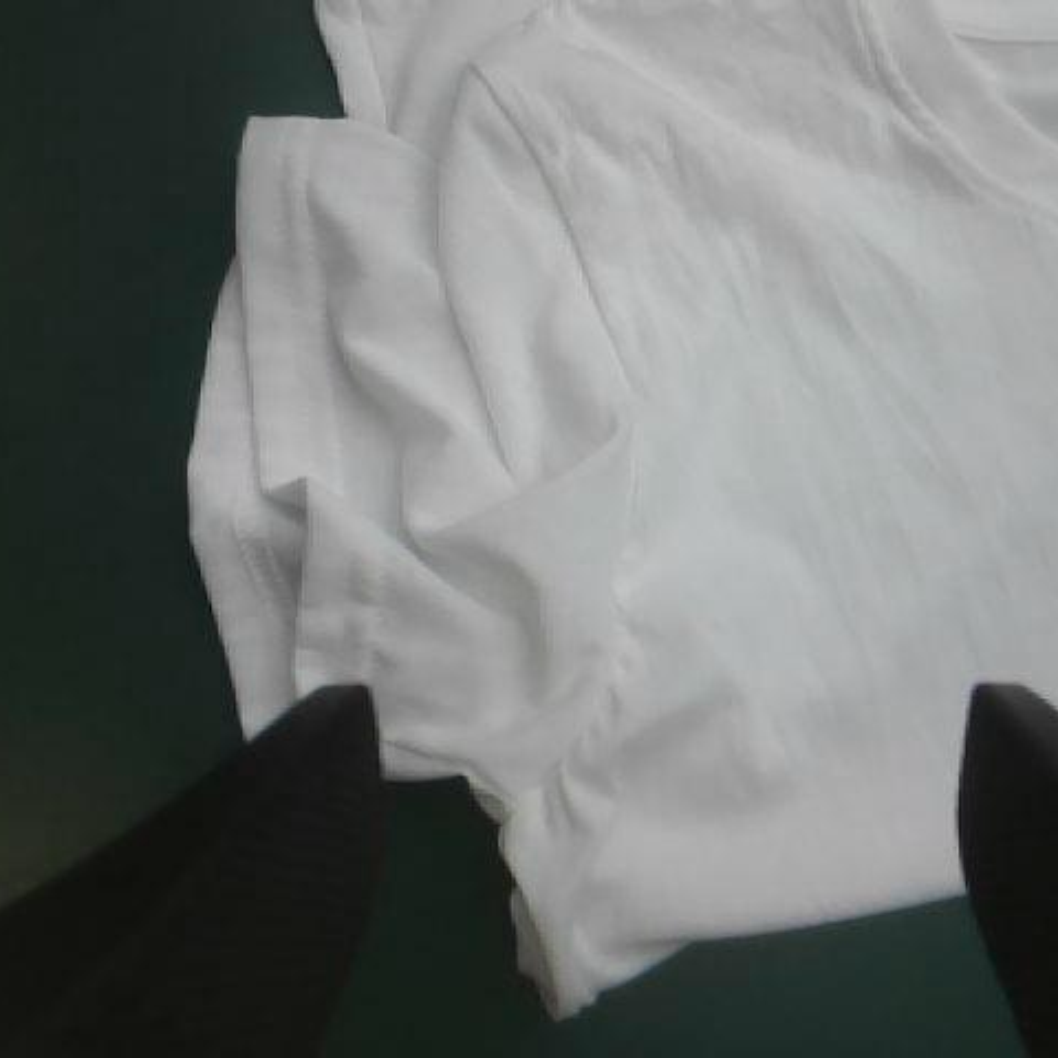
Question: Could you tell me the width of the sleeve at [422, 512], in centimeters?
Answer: Just about 10.7 centimeters.

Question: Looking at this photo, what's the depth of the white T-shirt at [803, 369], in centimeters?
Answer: 29.7 centimeters.

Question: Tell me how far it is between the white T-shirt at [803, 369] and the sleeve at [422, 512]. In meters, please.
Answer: My estimate is 0.108 meters.

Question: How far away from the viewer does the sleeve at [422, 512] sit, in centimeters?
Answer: Somewhere near 26.7 centimeters.

